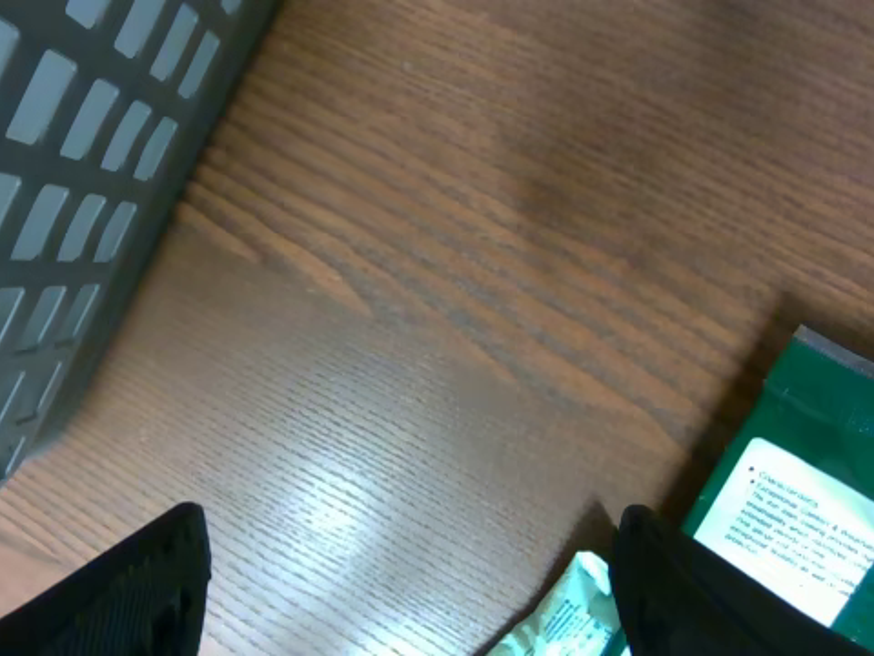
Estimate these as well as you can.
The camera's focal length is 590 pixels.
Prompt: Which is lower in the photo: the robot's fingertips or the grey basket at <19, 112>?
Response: the robot's fingertips

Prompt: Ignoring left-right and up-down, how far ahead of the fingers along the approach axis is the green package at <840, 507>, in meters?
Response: 0.088

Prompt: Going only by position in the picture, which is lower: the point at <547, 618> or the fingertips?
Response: the point at <547, 618>

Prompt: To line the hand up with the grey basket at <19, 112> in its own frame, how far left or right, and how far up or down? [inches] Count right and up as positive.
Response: -4.0, 2.2

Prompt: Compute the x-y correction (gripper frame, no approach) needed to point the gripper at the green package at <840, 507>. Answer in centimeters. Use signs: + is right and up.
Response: 15.5, -7.6

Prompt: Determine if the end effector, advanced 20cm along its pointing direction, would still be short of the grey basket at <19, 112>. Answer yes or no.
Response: no

